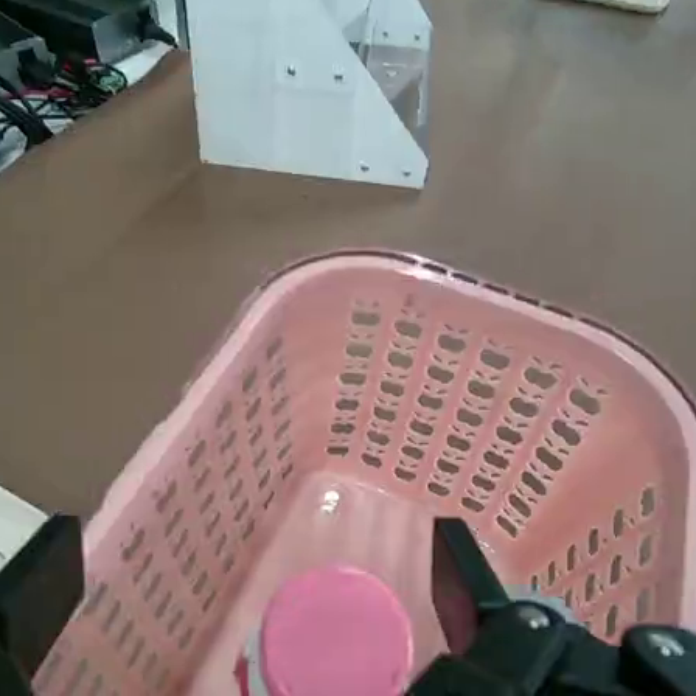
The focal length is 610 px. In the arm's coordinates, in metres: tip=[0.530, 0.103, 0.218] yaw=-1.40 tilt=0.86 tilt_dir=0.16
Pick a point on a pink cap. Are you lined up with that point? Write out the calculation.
Pink cap: at (334, 633)
Where the gripper would land if it went straight down: below the picture
Error right in the picture ≈ 0.020 m
Error up in the picture ≈ -0.021 m (as if seen from straight overhead; perspective puts the point's pixel above the landing spot)
Picture right, in the arm's axes = (cos(yaw), sin(yaw)) = (cos(-1.40), sin(-1.40)) = (0.170, -0.985)
Picture up, in the arm's axes = (-sin(yaw), cos(yaw)) = (0.985, 0.170)
Move = error right · picture right + error up · picture up = 0.020 · (0.170, -0.985) + (-0.021) · (0.985, 0.170) = (-0.017, -0.023) m
New position = tip + move = (0.530, 0.103) + (-0.017, -0.023) = (0.513, 0.080) m
Distance to move = √((-0.017)² + (-0.023)²) = 0.029 m
Lined up (within 0.02 m)? 0.029 ≥ 0.02, so no
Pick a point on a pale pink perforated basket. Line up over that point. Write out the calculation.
Pale pink perforated basket: at (382, 392)
Where the gripper would land if it went straight down: below the picture
Error right in the picture ≈ 0.056 m
Error up in the picture ≈ 0.133 m
Picture right, in the arm's axes = (cos(yaw), sin(yaw)) = (cos(-1.40), sin(-1.40)) = (0.170, -0.985)
Picture up, in the arm's axes = (-sin(yaw), cos(yaw)) = (0.985, 0.170)
Move = error right · picture right + error up · picture up = 0.056 · (0.170, -0.985) + 0.133 · (0.985, 0.170) = (0.141, -0.033) m
New position = tip + move = (0.530, 0.103) + (0.141, -0.033) = (0.671, 0.070) m
Distance to move = √(0.141² + (-0.033)²) = 0.145 m
Lined up to begin with (within 0.02 m)? 0.145 ≥ 0.02, so no
